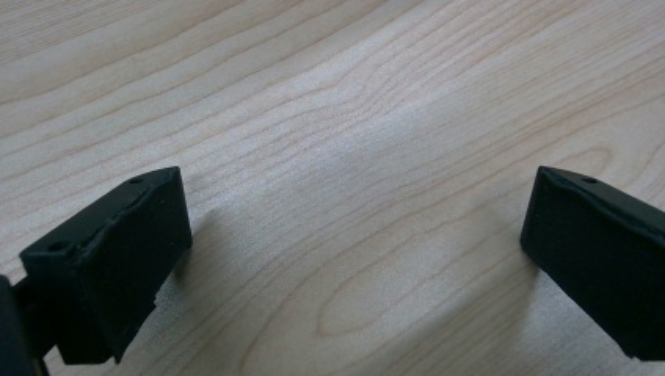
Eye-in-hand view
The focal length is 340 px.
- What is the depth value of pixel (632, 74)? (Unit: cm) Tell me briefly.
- The distance between the lens and pixel (632, 74) is 12.2 cm.
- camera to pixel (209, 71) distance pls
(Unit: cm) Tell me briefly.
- The distance from the camera to pixel (209, 71) is 12.1 cm.
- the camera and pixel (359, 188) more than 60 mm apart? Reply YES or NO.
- YES
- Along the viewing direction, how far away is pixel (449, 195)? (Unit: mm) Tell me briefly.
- The distance between the lens and pixel (449, 195) is 104 mm.
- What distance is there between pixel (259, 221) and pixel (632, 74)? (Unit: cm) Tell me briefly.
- As the crow flies, pixel (259, 221) to pixel (632, 74) is 14.1 cm.
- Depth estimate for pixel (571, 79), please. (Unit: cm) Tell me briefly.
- Looking through the camera, pixel (571, 79) is about 12.1 cm away.
